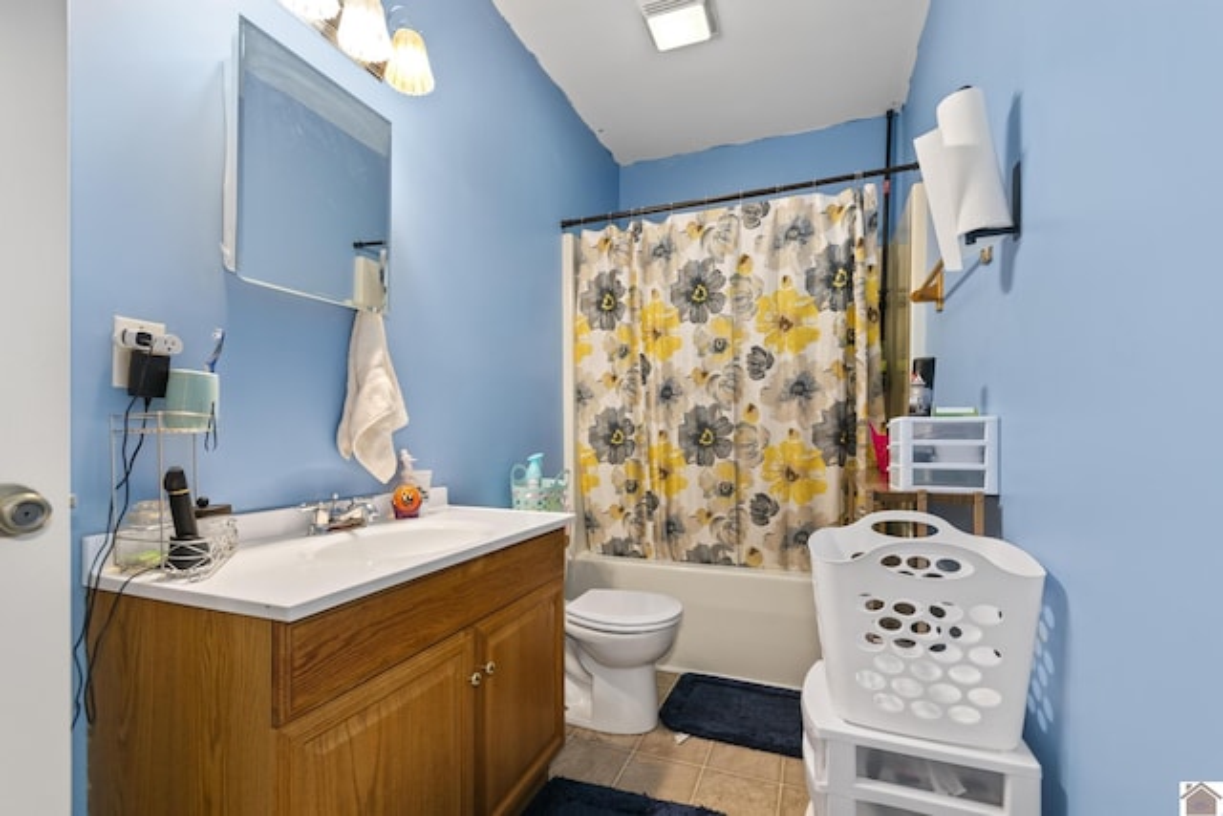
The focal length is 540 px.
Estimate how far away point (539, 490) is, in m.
2.199
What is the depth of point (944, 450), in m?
1.271
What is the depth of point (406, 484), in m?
1.606
